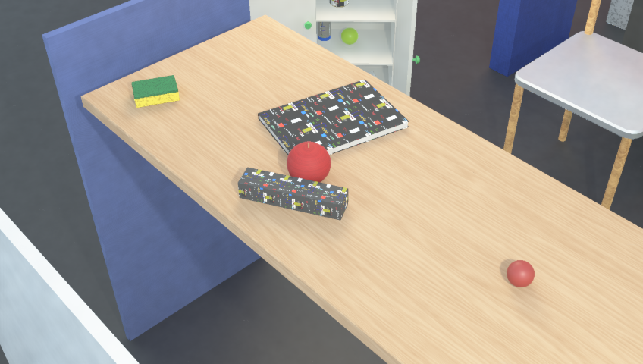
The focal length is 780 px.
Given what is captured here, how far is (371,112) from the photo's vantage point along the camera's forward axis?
1.550m

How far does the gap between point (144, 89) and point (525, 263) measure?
846 mm

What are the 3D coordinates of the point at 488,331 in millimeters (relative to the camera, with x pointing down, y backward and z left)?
(223, -1158, -249)

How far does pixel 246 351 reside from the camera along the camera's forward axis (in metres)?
2.226

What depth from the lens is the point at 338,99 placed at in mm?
1585

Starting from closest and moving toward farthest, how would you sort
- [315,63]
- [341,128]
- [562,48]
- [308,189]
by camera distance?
[308,189]
[341,128]
[315,63]
[562,48]

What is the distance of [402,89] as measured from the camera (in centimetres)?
281.1

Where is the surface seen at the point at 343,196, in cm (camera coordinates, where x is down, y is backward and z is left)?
(2.4, -133.1, -3.7)

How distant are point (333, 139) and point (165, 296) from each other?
1004 mm

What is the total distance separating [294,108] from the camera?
1.562 metres

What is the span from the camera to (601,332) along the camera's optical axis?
1155mm

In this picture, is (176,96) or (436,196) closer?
(436,196)

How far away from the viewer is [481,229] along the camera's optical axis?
51.99 inches

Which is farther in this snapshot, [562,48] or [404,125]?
[562,48]

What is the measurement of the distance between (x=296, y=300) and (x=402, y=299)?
119.1cm

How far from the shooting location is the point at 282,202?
1.355 meters

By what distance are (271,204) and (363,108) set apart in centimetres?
32.1
